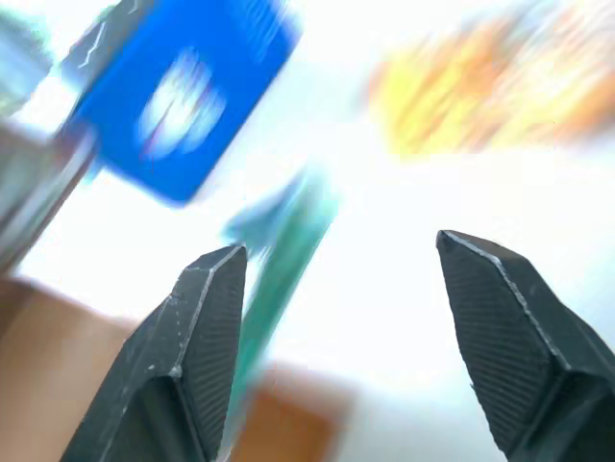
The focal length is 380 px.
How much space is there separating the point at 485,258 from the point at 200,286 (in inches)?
2.23

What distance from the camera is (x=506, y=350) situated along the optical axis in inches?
2.73

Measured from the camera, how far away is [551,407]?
6.1cm

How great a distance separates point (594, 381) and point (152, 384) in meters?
0.066

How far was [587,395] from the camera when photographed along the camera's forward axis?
57 mm

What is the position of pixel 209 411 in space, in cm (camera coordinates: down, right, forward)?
(3.3, -1.8, 6.9)

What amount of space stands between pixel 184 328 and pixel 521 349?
0.190ft

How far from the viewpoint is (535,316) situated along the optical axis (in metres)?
0.063

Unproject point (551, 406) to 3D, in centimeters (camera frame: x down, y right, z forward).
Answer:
(2.8, 3.9, 6.1)

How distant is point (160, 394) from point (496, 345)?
0.200 ft

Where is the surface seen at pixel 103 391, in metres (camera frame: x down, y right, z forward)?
(0.024, -0.031, 0.057)

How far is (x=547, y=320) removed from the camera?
6.3cm

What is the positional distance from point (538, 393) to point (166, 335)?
62mm

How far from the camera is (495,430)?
0.075 meters

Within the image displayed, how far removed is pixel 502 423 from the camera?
0.071 m

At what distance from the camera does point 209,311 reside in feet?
0.234

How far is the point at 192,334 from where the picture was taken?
0.063 m
